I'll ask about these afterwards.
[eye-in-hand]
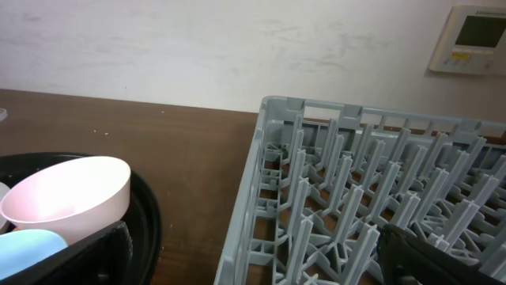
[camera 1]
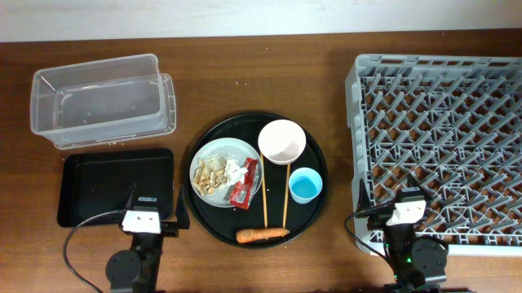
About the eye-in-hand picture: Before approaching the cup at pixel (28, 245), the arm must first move 15.8 cm left and 7.1 cm down.
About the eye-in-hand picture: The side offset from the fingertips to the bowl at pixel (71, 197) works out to 23.2 cm left.
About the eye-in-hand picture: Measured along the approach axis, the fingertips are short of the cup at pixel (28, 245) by 6.1 cm.
